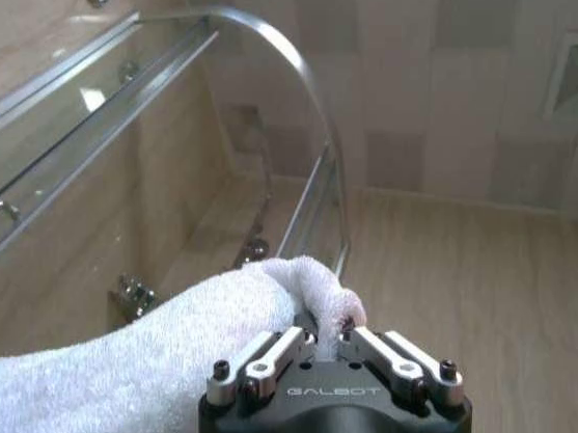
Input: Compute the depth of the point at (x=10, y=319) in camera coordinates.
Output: 1.20 metres
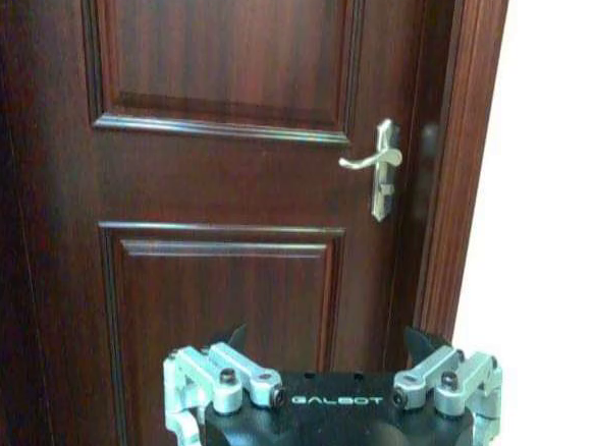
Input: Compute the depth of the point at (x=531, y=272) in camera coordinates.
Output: 0.65 metres
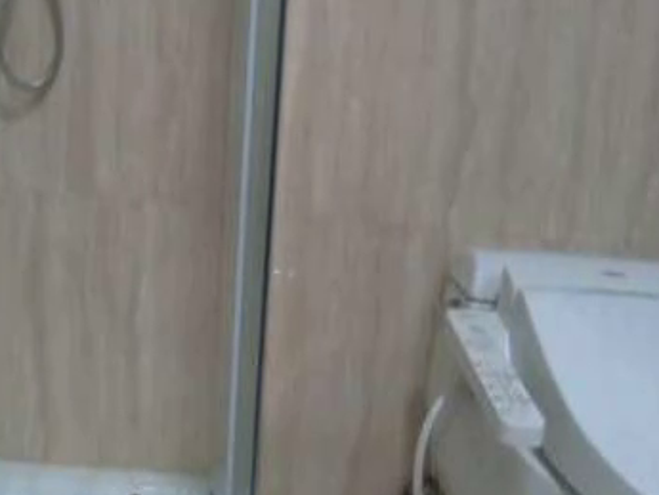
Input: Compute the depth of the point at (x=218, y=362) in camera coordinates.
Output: 1.33 metres
